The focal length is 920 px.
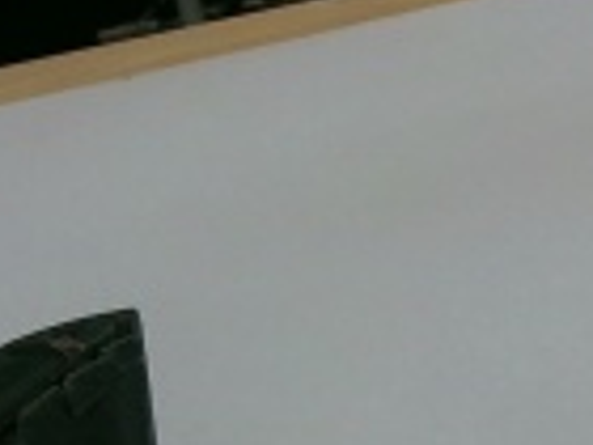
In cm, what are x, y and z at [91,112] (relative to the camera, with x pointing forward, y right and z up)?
(38.8, -7.5, 4.1)

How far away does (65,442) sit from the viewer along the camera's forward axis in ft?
0.260

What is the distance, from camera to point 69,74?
18.62 inches

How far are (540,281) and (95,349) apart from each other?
0.182 m

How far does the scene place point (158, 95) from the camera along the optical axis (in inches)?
15.43

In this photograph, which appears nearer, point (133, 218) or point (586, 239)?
point (586, 239)

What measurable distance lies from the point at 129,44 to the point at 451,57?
0.186 metres

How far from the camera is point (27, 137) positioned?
0.377 metres

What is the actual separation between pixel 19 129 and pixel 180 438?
19.6 cm

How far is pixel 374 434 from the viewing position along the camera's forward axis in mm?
212

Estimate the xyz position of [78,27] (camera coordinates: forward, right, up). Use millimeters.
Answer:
(1707, -346, 319)

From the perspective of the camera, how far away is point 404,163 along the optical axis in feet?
1.037

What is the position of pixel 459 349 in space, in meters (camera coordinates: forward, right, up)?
(0.231, 0.041, -0.032)

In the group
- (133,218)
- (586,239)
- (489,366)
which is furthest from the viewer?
(133,218)

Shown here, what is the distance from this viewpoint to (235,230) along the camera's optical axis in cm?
29.8

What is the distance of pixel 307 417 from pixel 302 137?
14.3 cm

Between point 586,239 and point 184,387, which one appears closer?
point 184,387

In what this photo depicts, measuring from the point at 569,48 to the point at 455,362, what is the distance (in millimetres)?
194

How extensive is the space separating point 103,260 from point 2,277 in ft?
0.095

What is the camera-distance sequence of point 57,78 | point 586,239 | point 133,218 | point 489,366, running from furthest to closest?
point 57,78 > point 133,218 > point 586,239 > point 489,366

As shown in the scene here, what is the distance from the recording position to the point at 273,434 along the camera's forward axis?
21.9cm

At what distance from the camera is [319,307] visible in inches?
10.11
